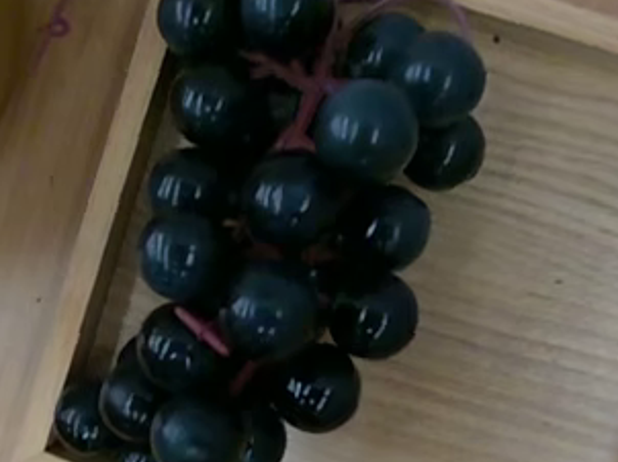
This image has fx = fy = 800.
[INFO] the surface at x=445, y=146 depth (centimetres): 19.0
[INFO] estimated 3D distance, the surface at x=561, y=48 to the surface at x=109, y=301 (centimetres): 13.9
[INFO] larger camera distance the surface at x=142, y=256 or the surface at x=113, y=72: surface at x=113, y=72
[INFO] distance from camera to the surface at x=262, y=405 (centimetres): 18.6
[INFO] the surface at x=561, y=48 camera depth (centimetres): 21.0
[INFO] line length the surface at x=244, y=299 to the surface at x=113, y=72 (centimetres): 10.5
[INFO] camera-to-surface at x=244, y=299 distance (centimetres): 16.3
